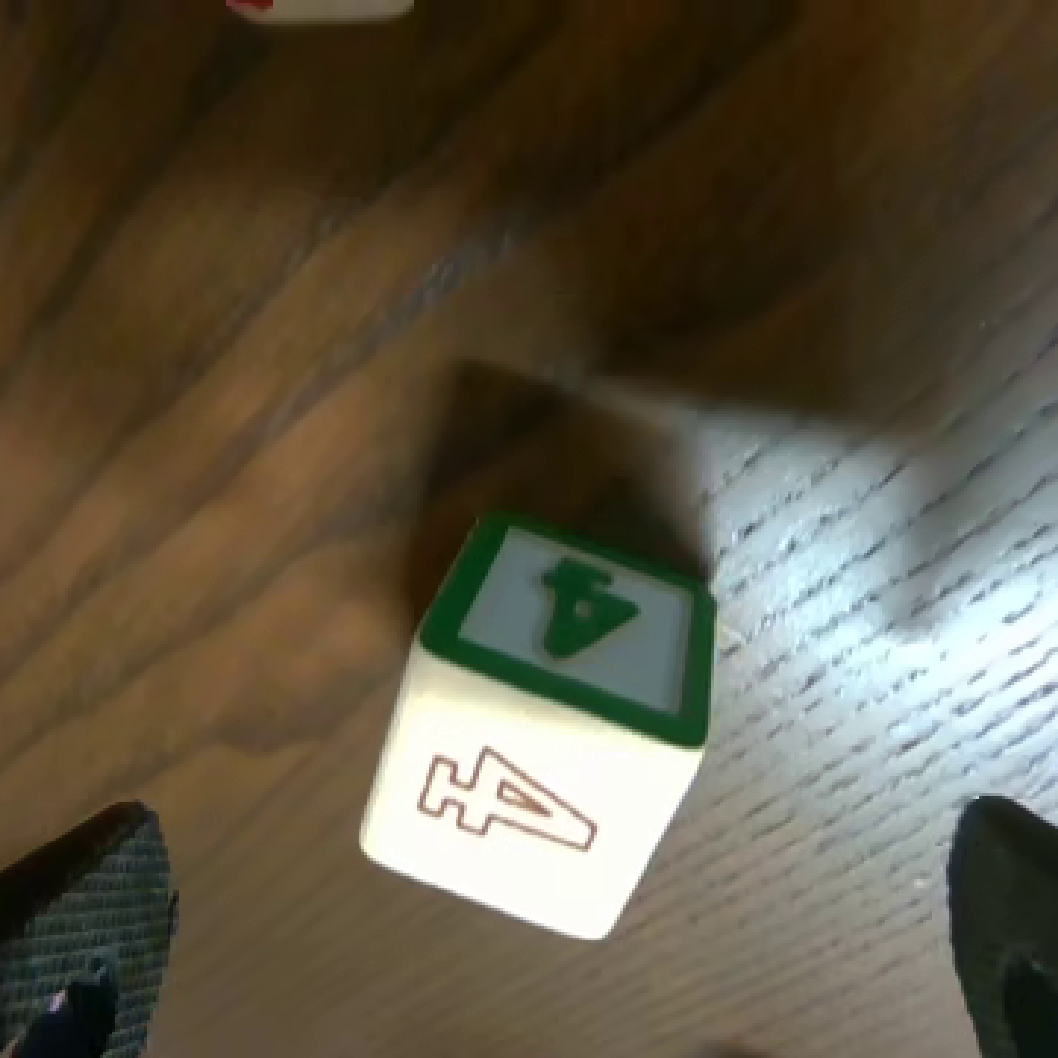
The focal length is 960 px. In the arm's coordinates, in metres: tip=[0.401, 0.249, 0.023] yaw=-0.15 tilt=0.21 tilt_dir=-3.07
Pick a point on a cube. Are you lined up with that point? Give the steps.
Cube: at (545, 739)
Spot straight below the gripper: (551, 850)
Gap right in the image ≈ -0.001 m
Gap up in the image ≈ 0.015 m
Image right, in the arm's axes = (cos(yaw), sin(yaw)) = (cos(-0.15), sin(-0.15)) = (0.989, -0.149)
Image up, in the arm's axes = (-sin(yaw), cos(yaw)) = (0.149, 0.989)
Move = gap right × image right + gap up × image up = -0.001 × (0.989, -0.149) + 0.015 × (0.149, 0.989) = (0.001, 0.015) m
Goal = tip + move = (0.401, 0.249) + (0.001, 0.015) = (0.402, 0.264) m
Distance to move = √(0.001² + 0.015²) = 0.015 m
Lined up (within 0.02 m)? 0.015 < 0.02, so yes
